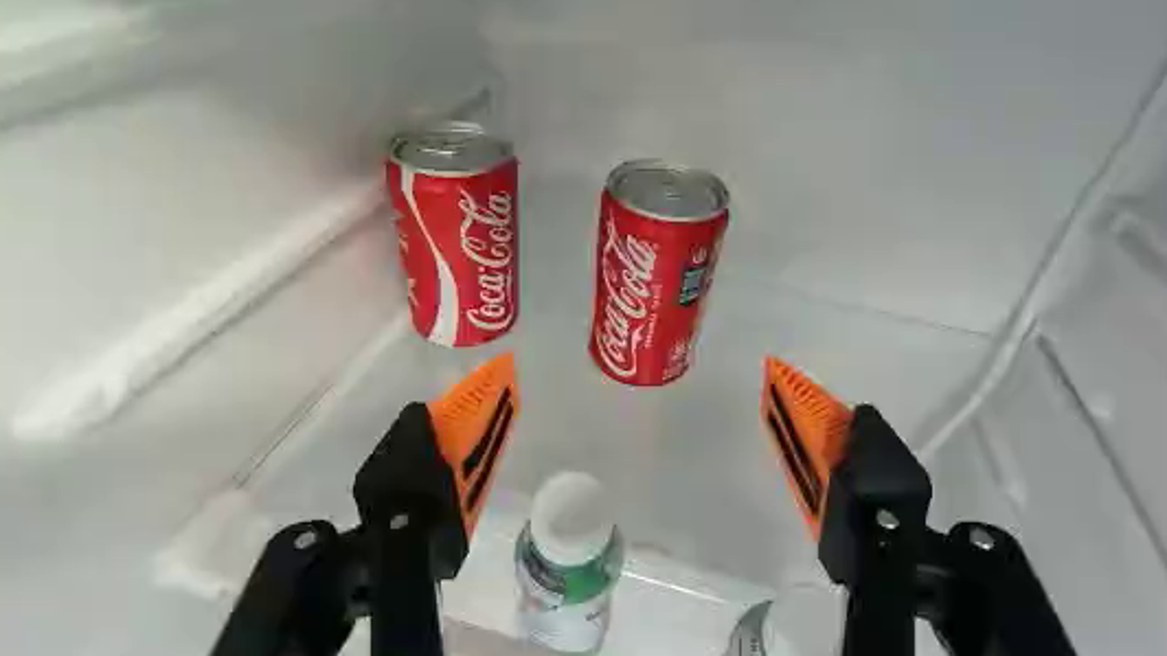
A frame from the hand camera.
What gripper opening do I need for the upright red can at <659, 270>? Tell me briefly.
Maybe 5.6 cm.

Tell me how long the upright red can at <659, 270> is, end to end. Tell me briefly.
It measures roughly 11.0 cm.

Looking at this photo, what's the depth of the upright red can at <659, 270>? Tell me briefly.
I'd say 23.3 cm.

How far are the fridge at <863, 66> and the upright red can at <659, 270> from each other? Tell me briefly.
Somewhere around 16.9 cm.

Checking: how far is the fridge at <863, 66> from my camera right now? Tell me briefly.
Maybe 28.4 cm.

